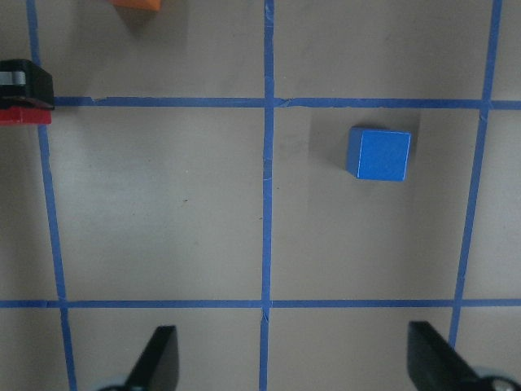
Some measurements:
Moving the red block at <15, 116> away from the photo's centre by pushing: which side is the pusher on, right or left?
=> Right
To centre the blue block at <377, 151>, which direction would be counterproductive to pan, right or left?
=> Left
If a robot misplaced the red block at <15, 116> onto the blue block at <377, 151>'s location, which direction in the image fixes it, right or left?
=> Left
